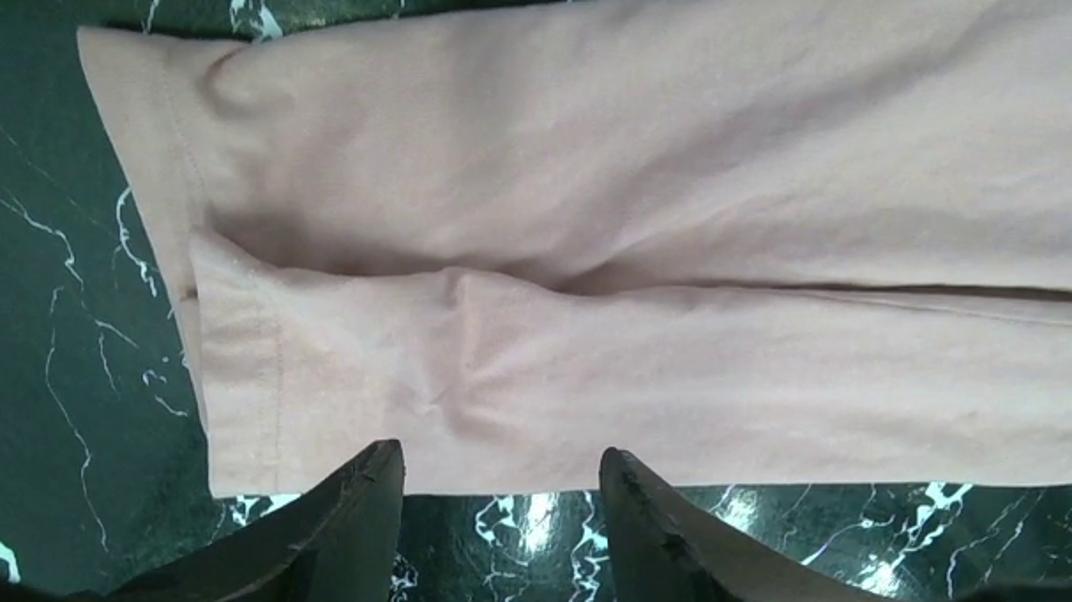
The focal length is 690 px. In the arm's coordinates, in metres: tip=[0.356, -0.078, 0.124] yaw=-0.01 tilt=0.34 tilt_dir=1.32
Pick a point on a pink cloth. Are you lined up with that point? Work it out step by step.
Pink cloth: pixel (739, 233)
Spot straight below the gripper: (482, 290)
Offset right in the image ≈ 0.089 m
Offset up in the image ≈ 0.015 m
Image right, in the arm's axes = (cos(yaw), sin(yaw)) = (cos(-0.01), sin(-0.01)) = (1.000, -0.010)
Image up, in the arm's axes = (-sin(yaw), cos(yaw)) = (0.010, 1.000)
Move = offset right × image right + offset up × image up = 0.089 × (1.000, -0.010) + 0.015 × (0.010, 1.000) = (0.089, 0.014) m
New position = tip + move = (0.356, -0.078) + (0.089, 0.014) = (0.445, -0.064) m
Length of the move = √(0.089² + 0.014²) = 0.090 m
Lined up (within 0.02 m)? 0.090 ≥ 0.02, so no
